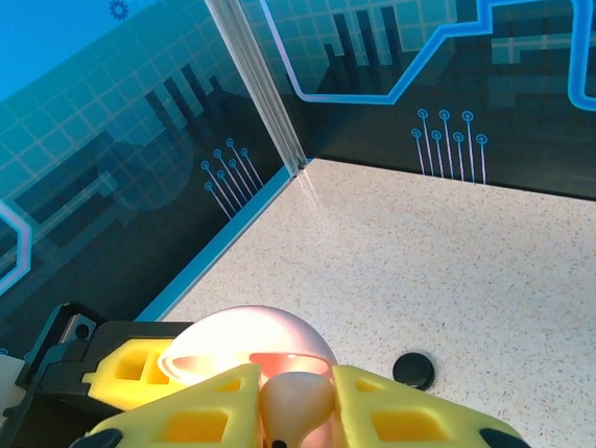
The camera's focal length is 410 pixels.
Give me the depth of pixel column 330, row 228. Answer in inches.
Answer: That's 29.1 inches.
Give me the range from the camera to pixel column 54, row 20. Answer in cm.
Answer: Close to 58.2 centimeters.
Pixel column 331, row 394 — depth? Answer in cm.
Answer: 8.4 centimeters.
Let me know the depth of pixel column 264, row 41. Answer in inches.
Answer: Estimated at 30.7 inches.
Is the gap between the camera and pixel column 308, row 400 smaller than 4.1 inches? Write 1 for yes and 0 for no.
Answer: 1
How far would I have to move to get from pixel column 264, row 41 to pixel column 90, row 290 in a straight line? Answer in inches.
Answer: That's roughly 21.9 inches.
